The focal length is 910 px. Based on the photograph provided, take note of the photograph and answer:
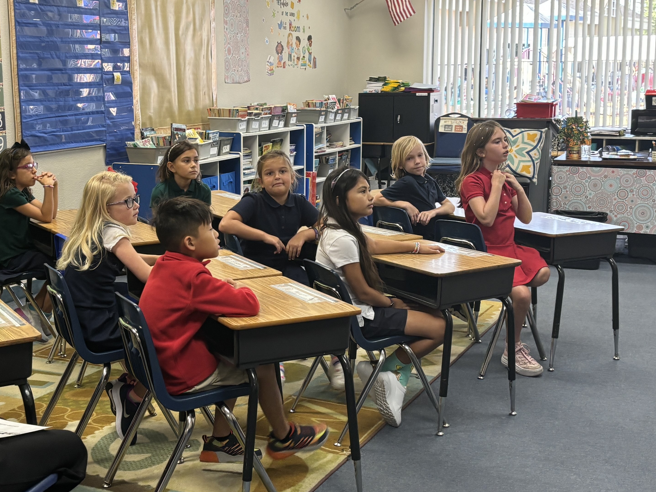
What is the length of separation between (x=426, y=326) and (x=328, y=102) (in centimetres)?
569

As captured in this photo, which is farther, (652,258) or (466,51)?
(466,51)

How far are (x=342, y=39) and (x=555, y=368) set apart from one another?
21.5ft

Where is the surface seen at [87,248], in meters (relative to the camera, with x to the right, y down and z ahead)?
(-0.93, 0.01, 3.50)

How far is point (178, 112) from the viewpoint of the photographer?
290 inches

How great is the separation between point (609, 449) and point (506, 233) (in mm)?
1420

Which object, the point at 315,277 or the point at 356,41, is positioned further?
the point at 356,41

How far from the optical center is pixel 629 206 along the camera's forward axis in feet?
24.1

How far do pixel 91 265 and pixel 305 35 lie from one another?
649cm

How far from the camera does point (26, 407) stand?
276 centimetres

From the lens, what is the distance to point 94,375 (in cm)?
443

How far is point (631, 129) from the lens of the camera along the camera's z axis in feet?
26.2

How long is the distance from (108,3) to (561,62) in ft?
16.9

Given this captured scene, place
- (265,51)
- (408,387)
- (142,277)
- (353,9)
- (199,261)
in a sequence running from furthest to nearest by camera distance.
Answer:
1. (353,9)
2. (265,51)
3. (408,387)
4. (142,277)
5. (199,261)

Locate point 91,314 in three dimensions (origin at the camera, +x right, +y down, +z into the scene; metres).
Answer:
(-0.91, 0.26, 3.45)

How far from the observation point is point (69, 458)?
89.2 inches

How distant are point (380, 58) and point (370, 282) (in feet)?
23.3

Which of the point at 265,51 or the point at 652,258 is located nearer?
the point at 652,258

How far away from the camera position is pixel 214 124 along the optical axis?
7.66 meters

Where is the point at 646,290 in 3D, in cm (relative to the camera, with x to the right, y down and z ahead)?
(218, 31, 642)

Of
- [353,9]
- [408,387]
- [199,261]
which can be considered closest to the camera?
[199,261]

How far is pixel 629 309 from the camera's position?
232 inches

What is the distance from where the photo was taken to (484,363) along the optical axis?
445cm
